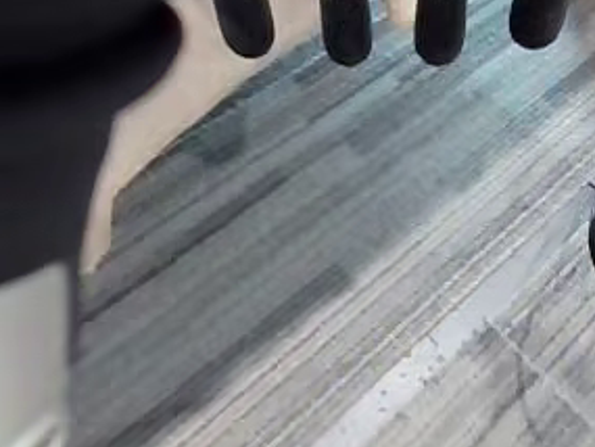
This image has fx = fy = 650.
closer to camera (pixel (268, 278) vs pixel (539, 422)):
Pixel (539, 422)
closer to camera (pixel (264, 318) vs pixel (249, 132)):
Pixel (264, 318)
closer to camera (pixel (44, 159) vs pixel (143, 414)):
Pixel (44, 159)
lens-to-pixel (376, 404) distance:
56 cm
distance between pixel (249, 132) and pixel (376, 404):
31 cm
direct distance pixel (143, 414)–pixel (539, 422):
33 cm
